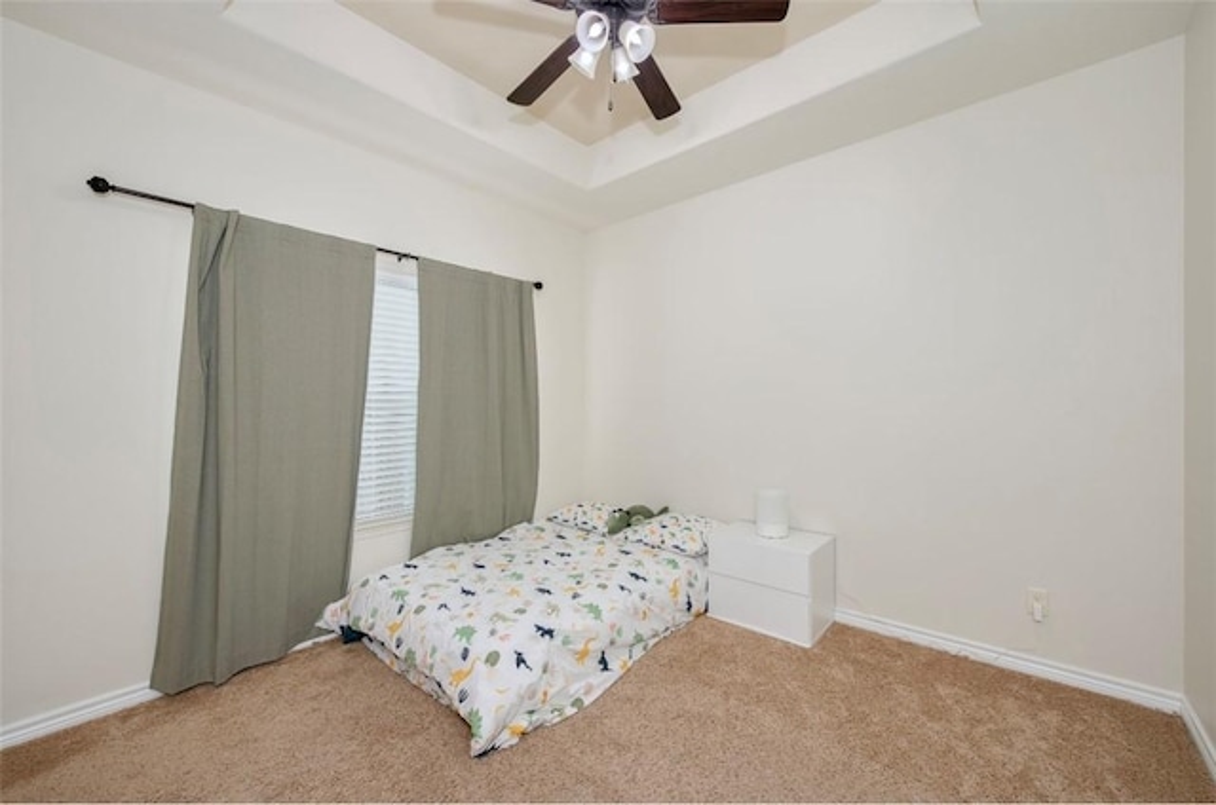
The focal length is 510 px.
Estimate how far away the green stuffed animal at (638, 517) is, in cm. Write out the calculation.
Opposite edges: (606, 532), (668, 507)
Physical size ≈ 41.1 cm
Apparent size = √((668 - 606)² + (532 - 507)²) = 67 px
Distance from the camera = focal length · physical size / apparent size = 510 · 41.1 / 67 = 312.9 cm
